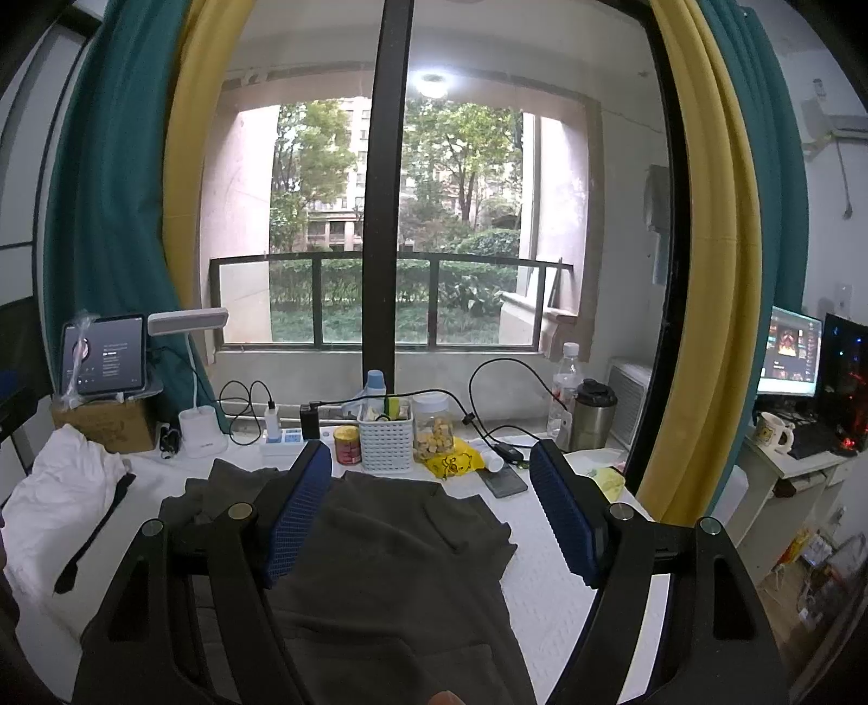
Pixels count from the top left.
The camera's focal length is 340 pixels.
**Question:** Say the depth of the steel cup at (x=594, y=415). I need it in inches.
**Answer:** Close to 20.5 inches.

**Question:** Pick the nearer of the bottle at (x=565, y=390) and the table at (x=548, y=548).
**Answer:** The table is the nearer one.

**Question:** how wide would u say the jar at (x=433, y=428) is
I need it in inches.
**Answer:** The jar at (x=433, y=428): about 2.6 inches.

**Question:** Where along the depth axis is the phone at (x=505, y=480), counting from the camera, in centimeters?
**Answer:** 55.7 centimeters, roughly.

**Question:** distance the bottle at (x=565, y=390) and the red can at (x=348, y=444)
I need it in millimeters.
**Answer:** approx 429 millimeters

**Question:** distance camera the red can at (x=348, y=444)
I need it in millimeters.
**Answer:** Approximately 596 millimeters.

